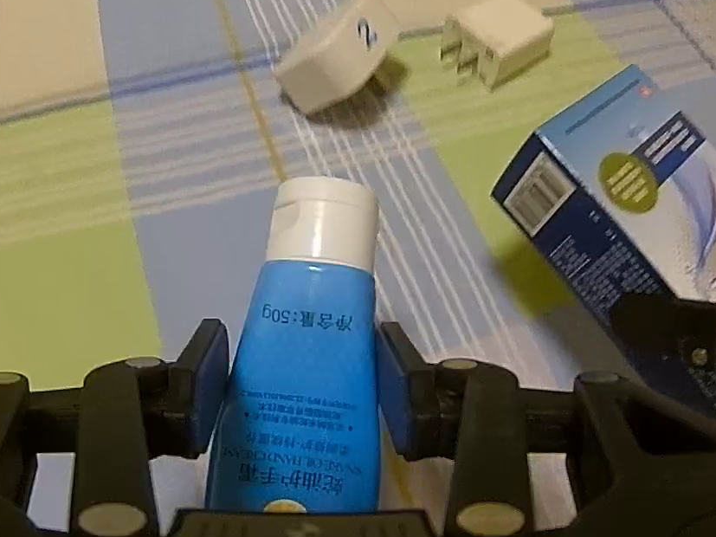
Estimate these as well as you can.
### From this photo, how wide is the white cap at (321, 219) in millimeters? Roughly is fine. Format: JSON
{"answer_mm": 26}

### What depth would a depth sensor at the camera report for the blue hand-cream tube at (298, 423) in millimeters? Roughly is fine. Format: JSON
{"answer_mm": 128}

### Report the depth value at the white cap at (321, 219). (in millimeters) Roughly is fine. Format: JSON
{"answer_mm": 154}

